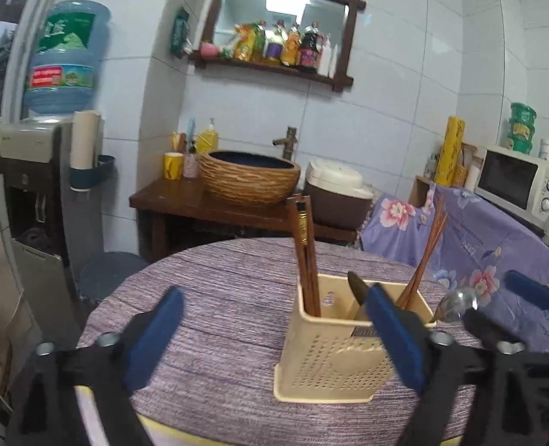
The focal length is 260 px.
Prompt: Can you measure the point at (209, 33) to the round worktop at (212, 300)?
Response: 116.6 cm.

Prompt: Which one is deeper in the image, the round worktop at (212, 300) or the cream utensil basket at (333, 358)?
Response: The round worktop.

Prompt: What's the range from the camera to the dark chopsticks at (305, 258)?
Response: 23.8 cm.

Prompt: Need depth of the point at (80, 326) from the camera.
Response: 70.8 cm.

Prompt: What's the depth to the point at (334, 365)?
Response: 22.1 cm.

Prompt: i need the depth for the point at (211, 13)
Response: 88.8 cm.

